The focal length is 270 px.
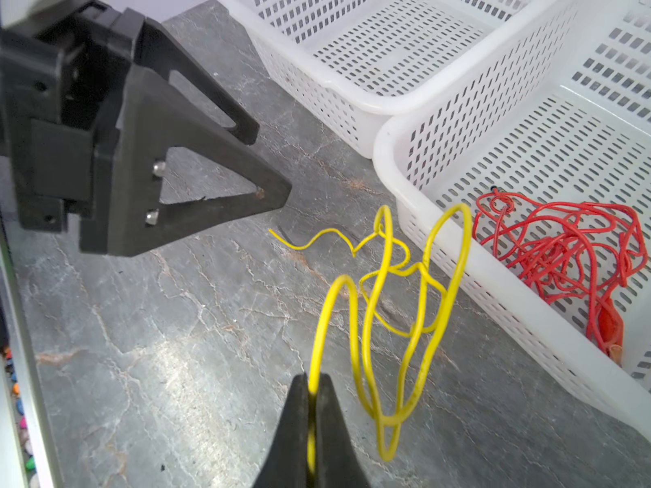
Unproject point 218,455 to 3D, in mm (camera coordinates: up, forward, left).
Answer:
(-153, 212, 84)

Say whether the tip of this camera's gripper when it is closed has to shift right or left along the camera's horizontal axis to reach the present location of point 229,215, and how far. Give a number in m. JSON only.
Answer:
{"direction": "left", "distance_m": 0.040}

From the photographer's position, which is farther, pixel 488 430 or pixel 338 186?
pixel 338 186

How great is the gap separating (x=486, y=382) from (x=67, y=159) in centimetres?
29.1

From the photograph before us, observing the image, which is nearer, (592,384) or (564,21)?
(592,384)

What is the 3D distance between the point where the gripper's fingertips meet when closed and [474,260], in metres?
0.12

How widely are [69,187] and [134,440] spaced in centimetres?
21.8

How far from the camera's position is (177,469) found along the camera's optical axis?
0.21m

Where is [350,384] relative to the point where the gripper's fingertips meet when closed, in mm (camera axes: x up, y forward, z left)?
(-61, 135, -27)

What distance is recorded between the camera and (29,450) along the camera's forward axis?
0.21 meters

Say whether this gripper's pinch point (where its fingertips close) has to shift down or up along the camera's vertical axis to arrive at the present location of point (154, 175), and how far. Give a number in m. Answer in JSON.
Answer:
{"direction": "up", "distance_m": 0.071}

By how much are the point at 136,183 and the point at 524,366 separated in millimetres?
293

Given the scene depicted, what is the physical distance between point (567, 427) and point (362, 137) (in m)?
0.27

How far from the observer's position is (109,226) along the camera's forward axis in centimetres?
9.6

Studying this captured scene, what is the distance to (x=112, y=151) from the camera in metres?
0.09

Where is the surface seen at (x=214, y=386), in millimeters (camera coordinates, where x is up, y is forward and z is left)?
(-112, 229, 94)

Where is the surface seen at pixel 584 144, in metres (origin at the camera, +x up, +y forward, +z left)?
(0.102, 0.311, -0.278)

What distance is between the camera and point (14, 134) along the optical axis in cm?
7.6

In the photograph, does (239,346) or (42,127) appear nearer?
(42,127)

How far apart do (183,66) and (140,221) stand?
10.2 centimetres

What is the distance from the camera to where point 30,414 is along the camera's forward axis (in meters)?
0.22

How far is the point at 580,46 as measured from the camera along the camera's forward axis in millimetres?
312

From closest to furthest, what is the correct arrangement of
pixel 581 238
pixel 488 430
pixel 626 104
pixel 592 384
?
pixel 592 384
pixel 488 430
pixel 581 238
pixel 626 104

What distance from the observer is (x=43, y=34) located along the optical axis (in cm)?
7.9

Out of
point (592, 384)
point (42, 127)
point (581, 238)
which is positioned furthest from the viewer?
point (581, 238)

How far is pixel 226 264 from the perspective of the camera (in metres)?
0.27
